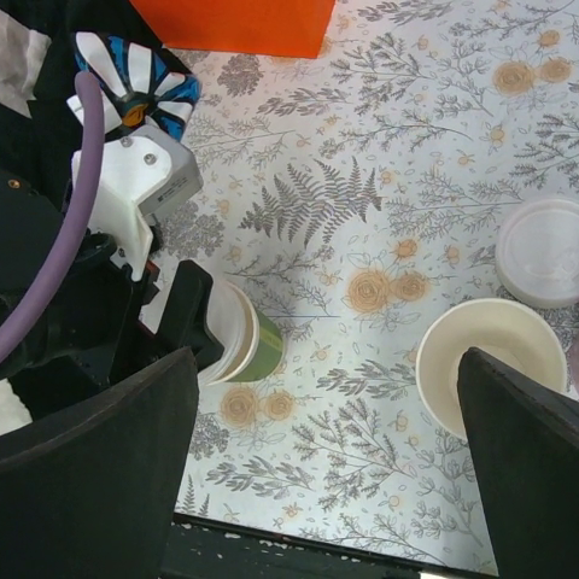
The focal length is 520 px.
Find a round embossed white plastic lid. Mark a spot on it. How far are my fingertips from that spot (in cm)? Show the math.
Where the fingertips would meet: at (326, 359), depth: about 14.9 cm
Round embossed white plastic lid: at (553, 250), depth: about 43.7 cm
Forward = object depth - fingertip depth = 43.7 - 14.9 = 28.8 cm
Right of the fingertips: about 18.9 cm
Down from the fingertips: about -5.6 cm
Total distance = sqrt(forward^2 + right^2 + down^2) = sqrt(28.8^2 + 18.9^2 + (-5.6)^2) = 34.9 cm
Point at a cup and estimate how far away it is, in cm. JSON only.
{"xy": [492, 325], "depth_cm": 32.6}
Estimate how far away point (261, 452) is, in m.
0.50
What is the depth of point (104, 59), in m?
0.55
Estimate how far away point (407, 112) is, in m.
0.55
